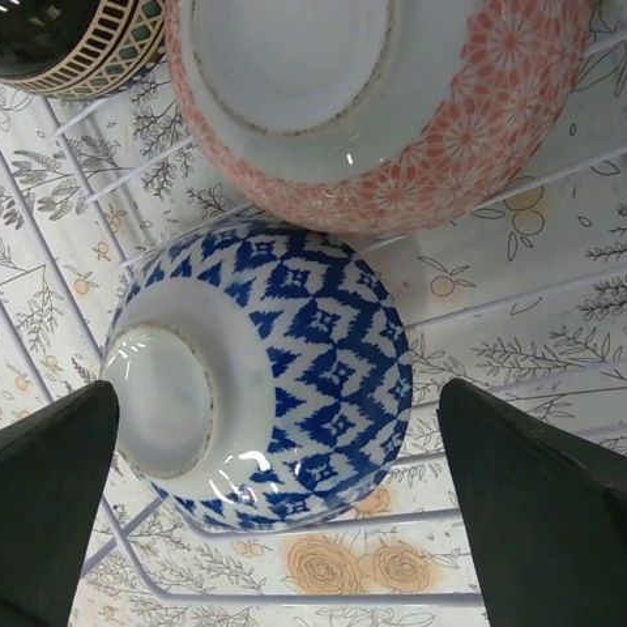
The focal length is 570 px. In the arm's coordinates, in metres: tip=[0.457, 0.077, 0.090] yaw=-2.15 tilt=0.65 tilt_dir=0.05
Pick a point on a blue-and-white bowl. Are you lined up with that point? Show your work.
Blue-and-white bowl: at (257, 359)
Going straight down, the gripper lands at: (292, 374)
Gap right in the image ~ -0.010 m
Gap up in the image ~ 0.004 m
Image right, in the arm's axes = (cos(yaw), sin(yaw)) = (cos(-2.15), sin(-2.15)) = (-0.547, -0.837)
Image up, in the arm's axes = (-sin(yaw), cos(yaw)) = (0.837, -0.547)
Move = gap right * image right + gap up * image up = -0.010 * (-0.547, -0.837) + 0.004 * (0.837, -0.547) = (0.009, 0.006) m
Target = tip + move = (0.457, 0.077) + (0.009, 0.006) = (0.466, 0.083) m
Length of the move = sqrt(0.009**2 + 0.006**2) = 0.011 m
Lined up (within 0.02 m)? 0.011 < 0.02, so yes
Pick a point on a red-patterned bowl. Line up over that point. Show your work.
Red-patterned bowl: at (370, 107)
Going straight down, the gripper lands at: (292, 374)
Gap right in the image ~ 0.020 m
Gap up in the image ~ 0.070 m
Image right, in the arm's axes = (cos(yaw), sin(yaw)) = (cos(-2.15), sin(-2.15)) = (-0.547, -0.837)
Image up, in the arm's axes = (-sin(yaw), cos(yaw)) = (0.837, -0.547)
Move = gap right * image right + gap up * image up = 0.020 * (-0.547, -0.837) + 0.070 * (0.837, -0.547) = (0.048, -0.055) m
Target = tip + move = (0.457, 0.077) + (0.048, -0.055) = (0.505, 0.022) m
Length of the move = sqrt(0.048**2 + (-0.055)**2) = 0.073 m
Already lined up (within 0.02 m)? 0.073 >= 0.02, so no
